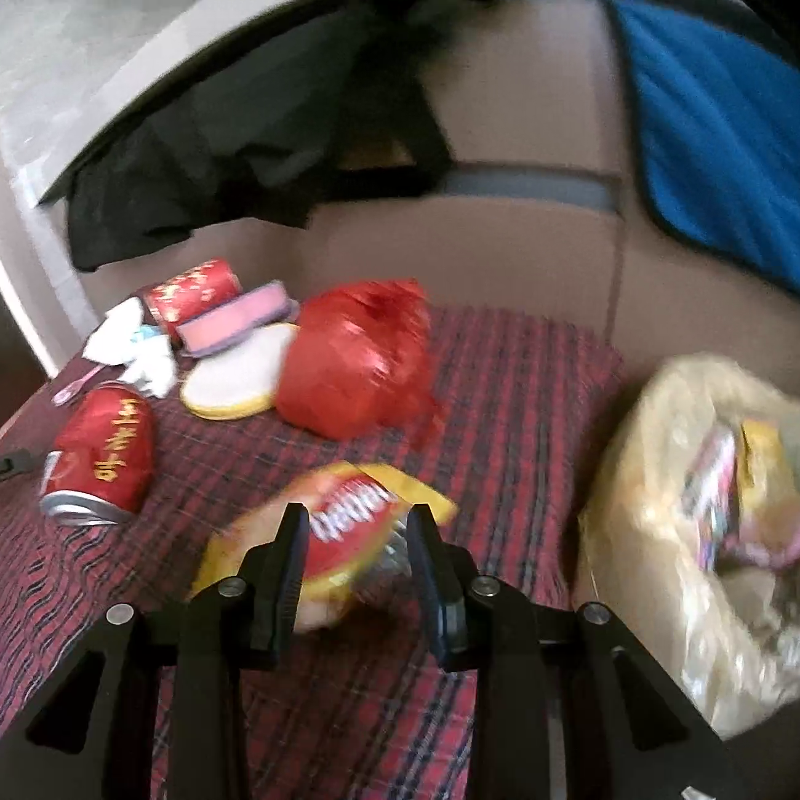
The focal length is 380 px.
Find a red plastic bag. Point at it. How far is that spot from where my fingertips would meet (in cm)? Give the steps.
Where the fingertips would meet: pixel (360, 521), depth ≈ 12.9 cm
Red plastic bag: pixel (357, 368), depth ≈ 18.4 cm
Forward = object depth - fingertip depth = 18.4 - 12.9 = 5.5 cm
Right of the fingertips ≈ -0.1 cm
Down from the fingertips ≈ -6.1 cm
Total distance = √(forward² + right² + down²) = √(5.5² + (-0.1)² + (-6.1)²) = 8.2 cm
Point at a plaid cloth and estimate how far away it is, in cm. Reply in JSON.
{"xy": [357, 715], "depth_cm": 11.0}
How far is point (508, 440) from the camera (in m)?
0.191
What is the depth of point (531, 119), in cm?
16.5
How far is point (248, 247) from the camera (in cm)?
36.2
